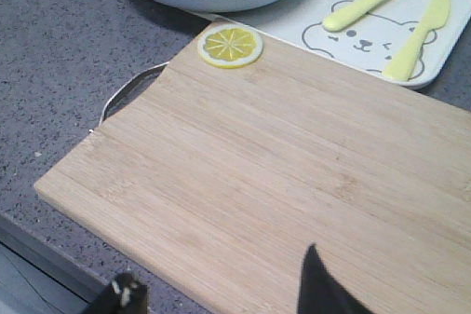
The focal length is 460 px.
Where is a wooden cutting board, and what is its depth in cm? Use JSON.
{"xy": [226, 170], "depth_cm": 33.3}
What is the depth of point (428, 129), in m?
0.350
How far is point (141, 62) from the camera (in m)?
0.431
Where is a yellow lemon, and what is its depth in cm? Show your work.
Position in the image: (228, 46)
Edge pixels: (197, 45), (262, 45)
Span in the image = 262 − 197 = 65 px
Actual span ≈ 5.7 cm
Distance = focal length × actual span ÷ span in the image = 460 × 5.7 ÷ 65 = 40.3 cm
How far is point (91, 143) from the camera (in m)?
0.350
